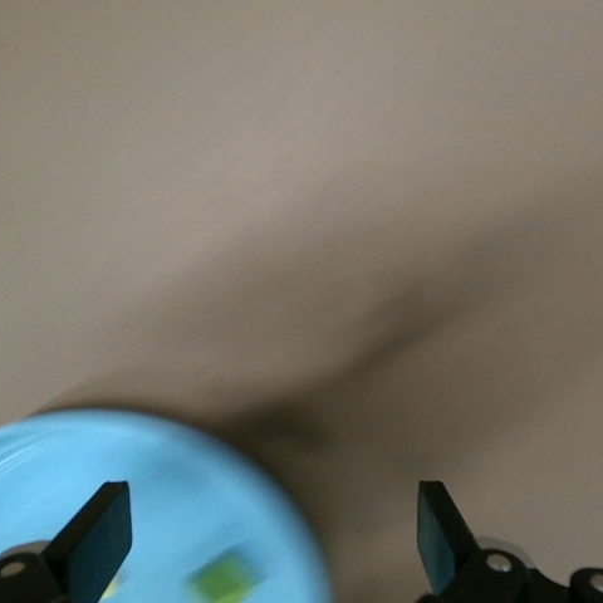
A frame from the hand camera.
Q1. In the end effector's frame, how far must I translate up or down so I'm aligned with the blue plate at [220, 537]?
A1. 5.0 cm down

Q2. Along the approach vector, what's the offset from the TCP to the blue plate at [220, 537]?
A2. ~5.6 cm

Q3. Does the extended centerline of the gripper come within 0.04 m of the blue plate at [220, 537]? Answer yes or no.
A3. No

